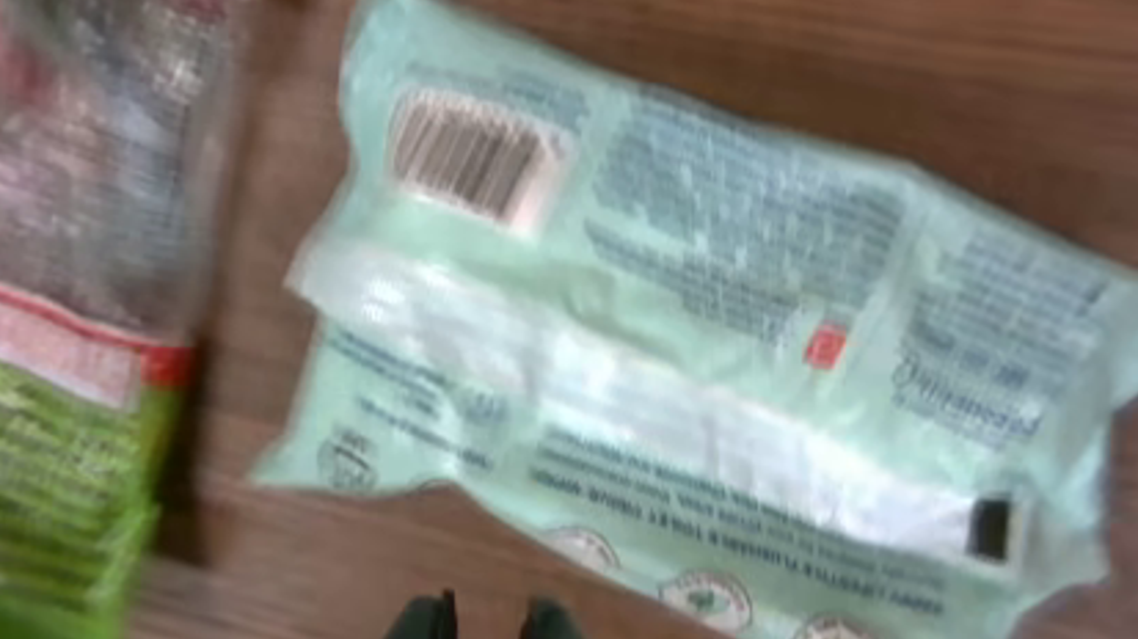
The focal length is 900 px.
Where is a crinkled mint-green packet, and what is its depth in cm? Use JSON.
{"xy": [753, 367], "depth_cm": 12.2}
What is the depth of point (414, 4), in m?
0.14
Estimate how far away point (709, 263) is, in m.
0.12
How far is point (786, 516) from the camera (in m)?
0.12
